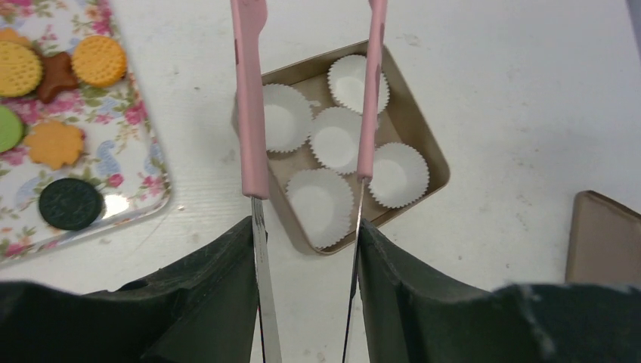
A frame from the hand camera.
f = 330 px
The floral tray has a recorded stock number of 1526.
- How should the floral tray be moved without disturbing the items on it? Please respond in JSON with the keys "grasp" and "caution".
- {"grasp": "Hold the tray securely by its rim, supporting opposite sides if possible.", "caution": "Keep the tray level and move it slowly so that the items do not slide off."}
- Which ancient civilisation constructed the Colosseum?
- The Colosseum was constructed by the ancient Romans.
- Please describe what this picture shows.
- A gripper with pink-tipped fingers is positioned above a pale surface, over an open container of round discs, with a floral tray of small, variously shaped items to the left and a brown object at the right edge.
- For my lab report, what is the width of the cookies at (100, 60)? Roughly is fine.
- approximately 0.05 m
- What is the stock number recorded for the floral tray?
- The stock number recorded for the floral tray is 1526.
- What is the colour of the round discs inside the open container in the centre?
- White
